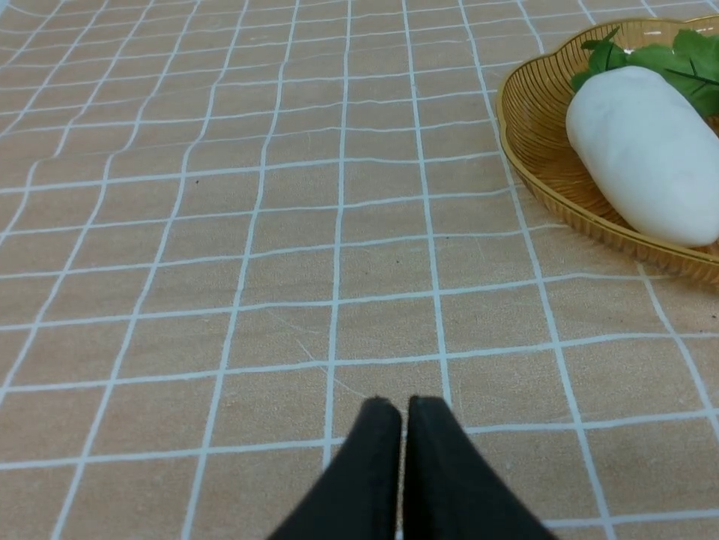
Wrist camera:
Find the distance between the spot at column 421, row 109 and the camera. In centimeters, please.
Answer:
45.5 cm from the camera.
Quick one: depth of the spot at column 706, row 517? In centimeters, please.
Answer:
22.2 cm or so.
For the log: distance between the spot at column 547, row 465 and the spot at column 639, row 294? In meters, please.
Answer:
Straight line: 0.101 m.
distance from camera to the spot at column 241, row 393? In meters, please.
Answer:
Roughly 0.289 m.
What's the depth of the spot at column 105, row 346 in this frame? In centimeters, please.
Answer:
31.9 cm or so.
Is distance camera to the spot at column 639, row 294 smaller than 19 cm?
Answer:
no
